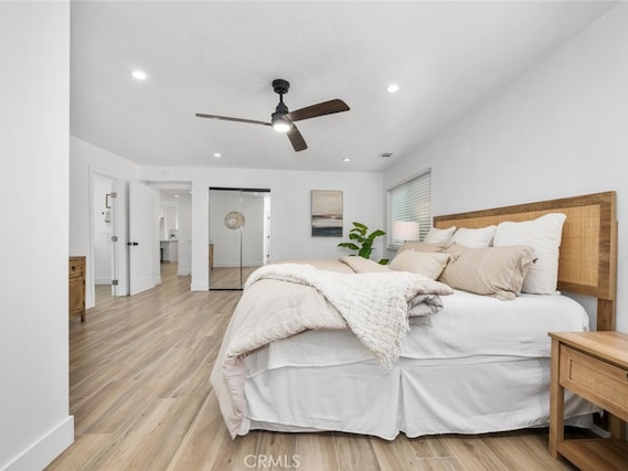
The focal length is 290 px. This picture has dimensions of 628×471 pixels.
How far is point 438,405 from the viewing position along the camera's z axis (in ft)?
5.09

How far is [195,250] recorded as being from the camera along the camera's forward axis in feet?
19.0

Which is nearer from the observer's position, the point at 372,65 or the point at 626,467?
the point at 626,467

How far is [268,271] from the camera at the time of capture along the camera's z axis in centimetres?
211

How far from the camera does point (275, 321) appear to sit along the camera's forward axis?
4.85ft

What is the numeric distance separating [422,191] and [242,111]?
8.80ft

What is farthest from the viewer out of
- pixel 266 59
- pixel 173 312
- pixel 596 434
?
pixel 173 312

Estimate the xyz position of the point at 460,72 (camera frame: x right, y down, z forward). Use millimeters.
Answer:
(1156, -1283, 2263)

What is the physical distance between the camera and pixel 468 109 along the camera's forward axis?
115 inches

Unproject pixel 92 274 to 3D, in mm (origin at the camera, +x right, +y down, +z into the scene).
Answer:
(-3271, 572, 4466)

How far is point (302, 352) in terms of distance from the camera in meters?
1.54

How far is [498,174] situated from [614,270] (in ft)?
4.03

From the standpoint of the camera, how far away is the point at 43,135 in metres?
1.36

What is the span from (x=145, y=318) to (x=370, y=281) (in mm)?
3327

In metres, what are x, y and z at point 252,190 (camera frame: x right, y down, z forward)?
(-1.22, -0.90, 5.90)

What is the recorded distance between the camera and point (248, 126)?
11.6 ft

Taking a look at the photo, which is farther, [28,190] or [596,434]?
[596,434]

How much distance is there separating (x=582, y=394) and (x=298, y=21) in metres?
2.42

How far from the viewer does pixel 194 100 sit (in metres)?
2.88

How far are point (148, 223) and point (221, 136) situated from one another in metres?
2.92

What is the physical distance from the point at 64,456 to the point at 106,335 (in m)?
1.93

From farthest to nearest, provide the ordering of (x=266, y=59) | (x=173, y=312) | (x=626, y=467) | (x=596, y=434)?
(x=173, y=312) > (x=266, y=59) > (x=596, y=434) > (x=626, y=467)

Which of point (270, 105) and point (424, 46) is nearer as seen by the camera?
point (424, 46)
